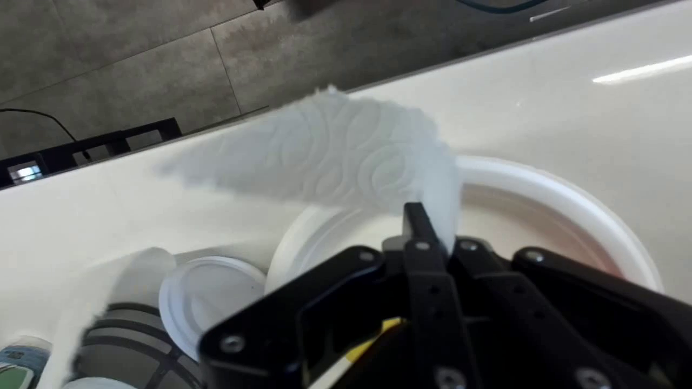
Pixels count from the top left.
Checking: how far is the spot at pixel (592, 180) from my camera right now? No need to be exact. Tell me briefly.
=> Looks like 20 centimeters.
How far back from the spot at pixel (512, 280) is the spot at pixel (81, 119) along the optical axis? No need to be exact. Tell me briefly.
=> Just about 126 centimeters.
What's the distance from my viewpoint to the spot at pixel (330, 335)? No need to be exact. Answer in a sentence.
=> That's 11 centimeters.
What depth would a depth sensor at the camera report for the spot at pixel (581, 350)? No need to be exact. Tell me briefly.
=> 8 centimeters.
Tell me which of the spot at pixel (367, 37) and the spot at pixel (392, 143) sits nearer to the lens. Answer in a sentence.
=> The spot at pixel (392, 143) is nearer.
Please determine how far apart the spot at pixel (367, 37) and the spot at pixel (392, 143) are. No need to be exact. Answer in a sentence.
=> They're about 94 centimeters apart.
